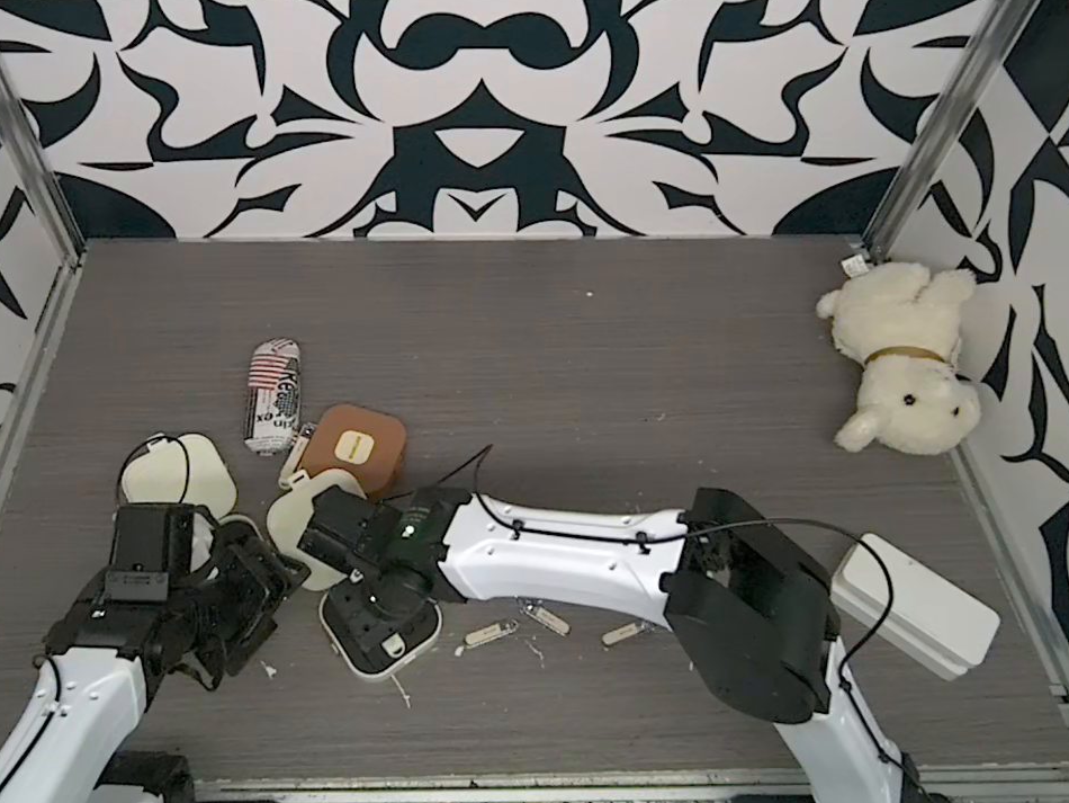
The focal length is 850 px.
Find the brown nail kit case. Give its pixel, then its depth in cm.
(369, 442), 99.8 cm
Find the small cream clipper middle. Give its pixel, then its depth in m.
(546, 617), 0.880 m
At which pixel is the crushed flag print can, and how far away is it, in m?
(274, 396), 1.017 m
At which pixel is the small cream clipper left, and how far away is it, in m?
(483, 635), 0.877 m
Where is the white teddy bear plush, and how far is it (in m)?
(900, 324), 1.030 m
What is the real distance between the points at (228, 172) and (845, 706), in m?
0.953
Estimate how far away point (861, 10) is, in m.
1.004
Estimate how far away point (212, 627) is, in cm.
72.6
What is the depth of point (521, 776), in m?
0.810
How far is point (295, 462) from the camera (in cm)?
99.7
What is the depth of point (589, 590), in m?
0.551
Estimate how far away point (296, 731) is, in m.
0.827
